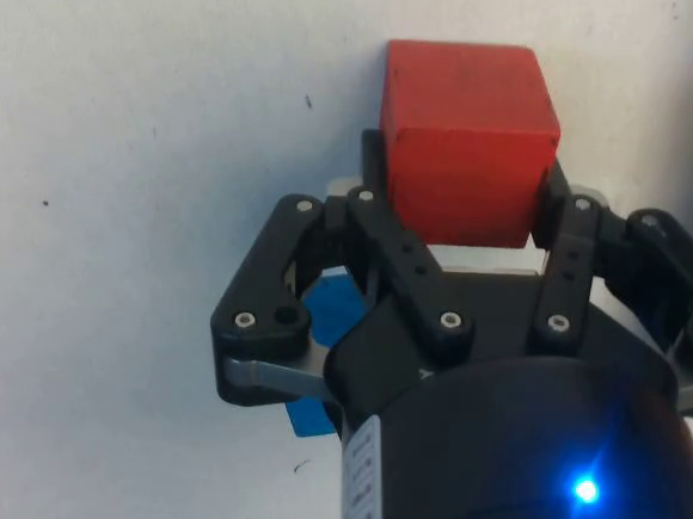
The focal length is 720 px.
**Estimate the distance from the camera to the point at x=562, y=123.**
10.7 inches

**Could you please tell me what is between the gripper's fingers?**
A red block is between the gripper's fingers.

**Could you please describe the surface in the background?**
It is a plain, pale surface with a few small dark marks on it.

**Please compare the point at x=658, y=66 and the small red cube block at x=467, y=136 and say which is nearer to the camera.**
the small red cube block at x=467, y=136

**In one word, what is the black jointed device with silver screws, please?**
Gripper

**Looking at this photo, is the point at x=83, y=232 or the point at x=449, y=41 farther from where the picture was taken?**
the point at x=83, y=232

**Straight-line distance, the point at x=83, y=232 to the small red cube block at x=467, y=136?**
6.9 inches

